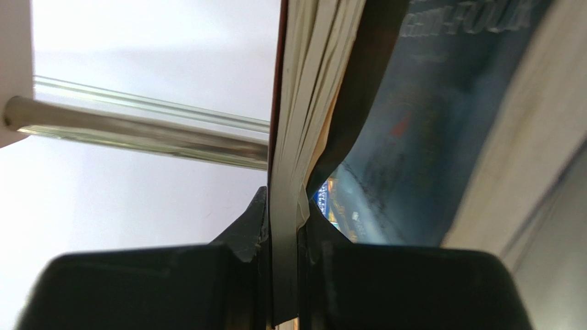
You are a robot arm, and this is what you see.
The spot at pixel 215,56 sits 553 mm from the camera.
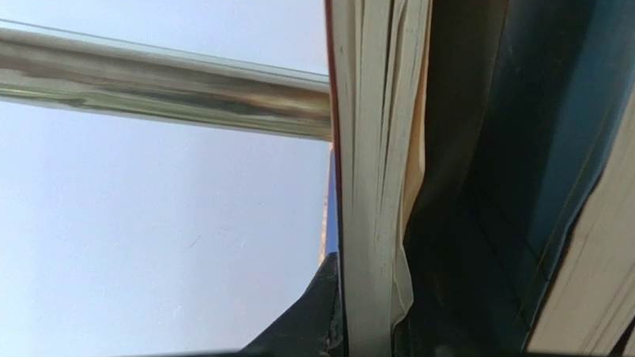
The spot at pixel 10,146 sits 784 mm from the camera.
